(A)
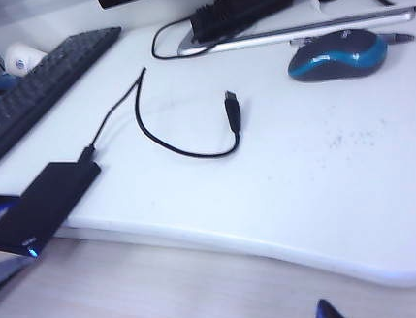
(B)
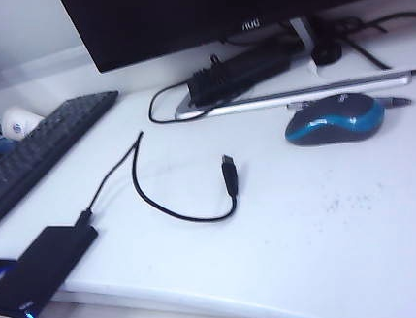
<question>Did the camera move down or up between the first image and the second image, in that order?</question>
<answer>up</answer>
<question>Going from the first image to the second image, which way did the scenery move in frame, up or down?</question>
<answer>down</answer>
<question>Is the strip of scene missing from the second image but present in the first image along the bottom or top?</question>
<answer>bottom</answer>
